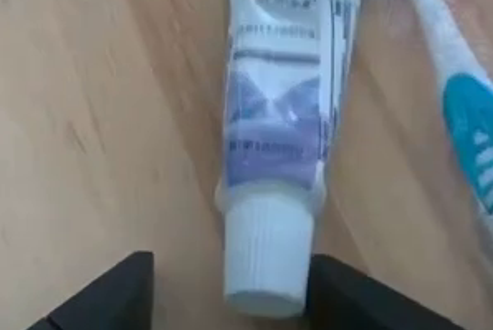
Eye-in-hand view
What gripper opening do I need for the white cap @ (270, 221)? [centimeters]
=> 1.5
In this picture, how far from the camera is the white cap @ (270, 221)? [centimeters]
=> 9.7
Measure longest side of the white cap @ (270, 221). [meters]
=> 0.023
